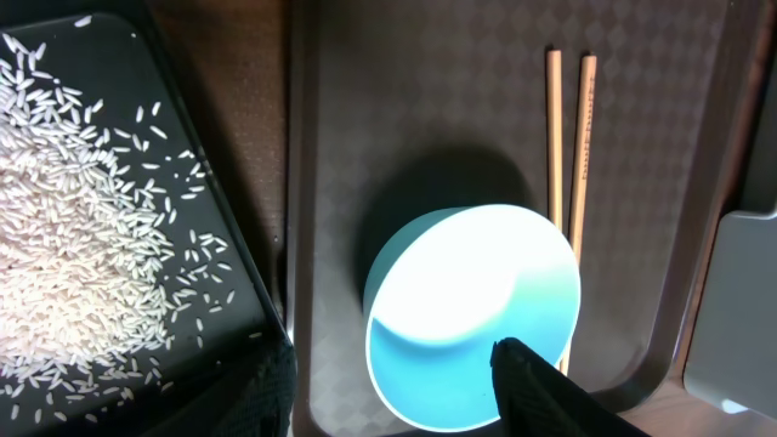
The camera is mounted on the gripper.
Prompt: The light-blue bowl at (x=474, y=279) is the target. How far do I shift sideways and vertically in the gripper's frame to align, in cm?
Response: right by 5.0 centimeters; down by 6.6 centimeters

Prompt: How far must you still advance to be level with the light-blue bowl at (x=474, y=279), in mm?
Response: 127 millimeters

